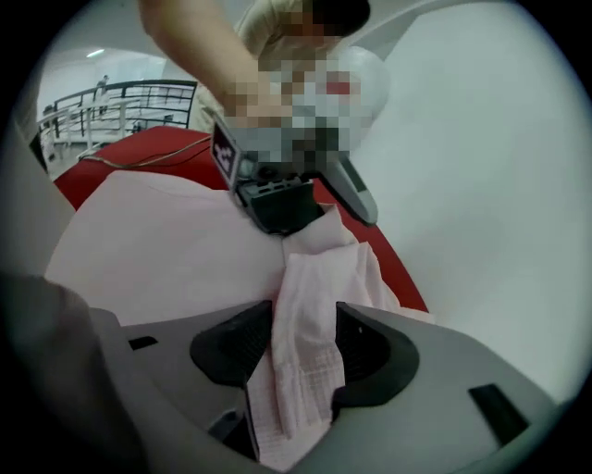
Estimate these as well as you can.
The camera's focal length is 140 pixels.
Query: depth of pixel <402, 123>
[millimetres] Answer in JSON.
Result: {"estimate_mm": 353}
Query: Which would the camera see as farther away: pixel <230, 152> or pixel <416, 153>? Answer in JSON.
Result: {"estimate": "pixel <416, 153>"}
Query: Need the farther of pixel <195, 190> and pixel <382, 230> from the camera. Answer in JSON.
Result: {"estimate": "pixel <382, 230>"}
